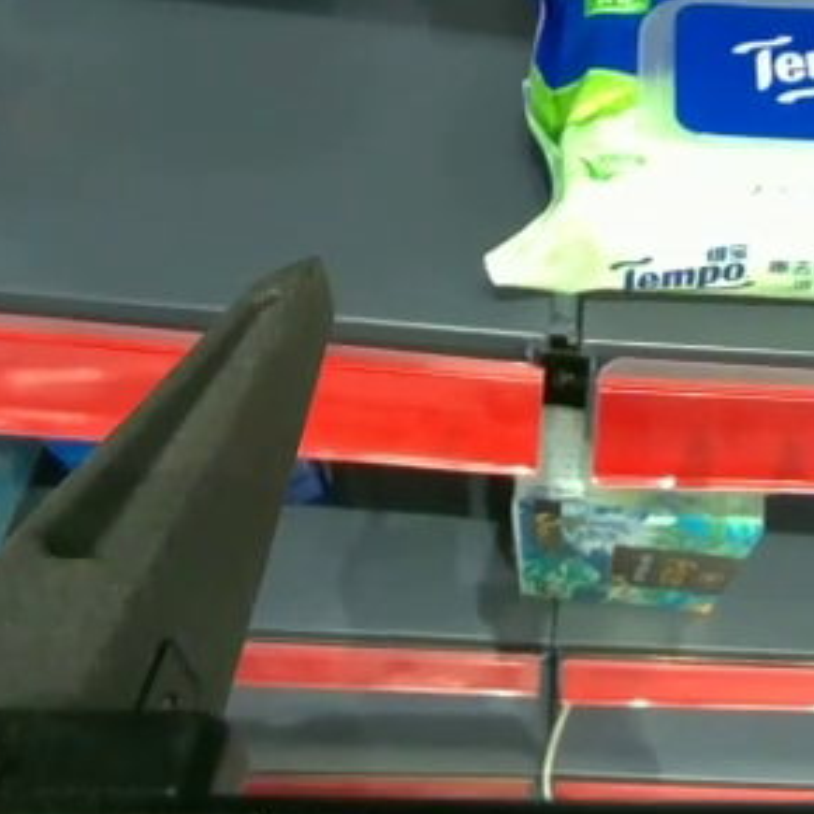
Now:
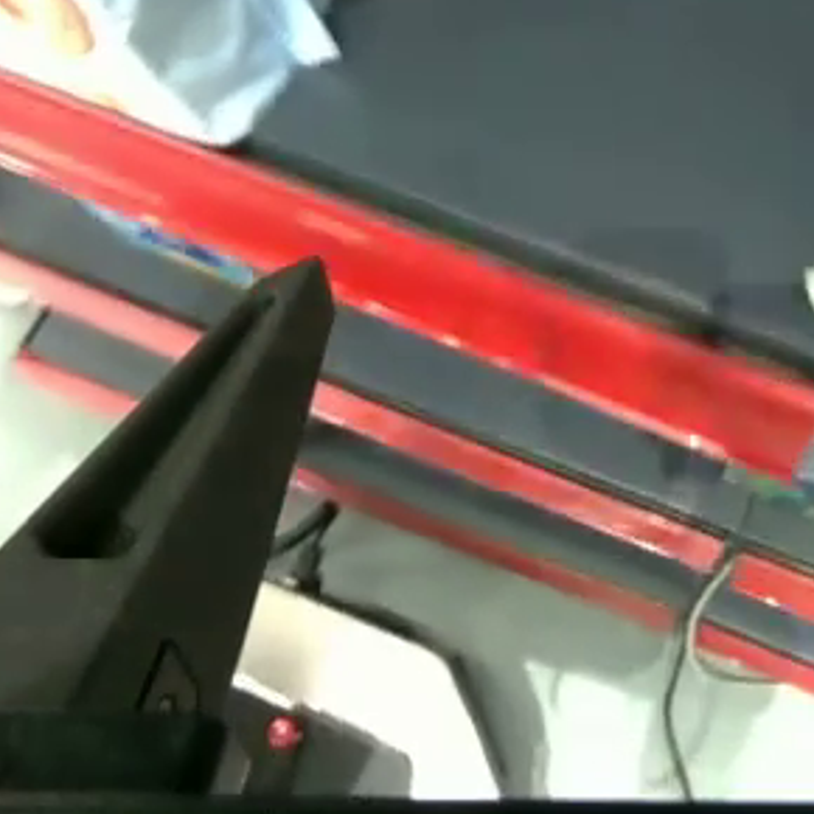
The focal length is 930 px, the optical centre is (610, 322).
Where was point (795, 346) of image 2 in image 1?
[496, 334]
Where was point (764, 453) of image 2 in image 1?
[499, 446]
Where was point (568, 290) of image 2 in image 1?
hidden
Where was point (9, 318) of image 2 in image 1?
out of view
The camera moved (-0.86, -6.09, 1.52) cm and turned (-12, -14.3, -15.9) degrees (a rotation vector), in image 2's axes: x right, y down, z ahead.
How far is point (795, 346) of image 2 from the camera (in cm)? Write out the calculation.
In image 1: (496, 334)
Lens distortion: small
Corrected for the turn = (496, 334) rotated by (12, 14.3, 15.9) degrees = (756, 138)
Parallax in y = 138 - 346 = -208 px
Pixels from centre = 138 - 322 = -184 px
Depth = (focal length * move down - pixels from centre * move ahead) / parallax = (930 * (-6.09) - (-184) * 1.52) / (-208) = (-5663.7 - (-279.68)) / (-208) = -5384.02 / (-208) = 25.9 cm
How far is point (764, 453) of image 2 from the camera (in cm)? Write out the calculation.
In image 1: (499, 446)
Lens distortion: small
Corrected for the turn = (499, 446) rotated by (12, 14.3, 15.9) degrees = (728, 249)
Parallax in y = 249 - 453 = -204 px
Pixels from centre = 249 - 322 = -73 px
Depth = (focal length * move down - pixels from centre * move ahead) / parallax = (930 * (-6.09) - (-73) * 1.52) / (-204) = (-5663.7 - (-110.96)) / (-204) = -5552.74 / (-204) = 27.2 cm
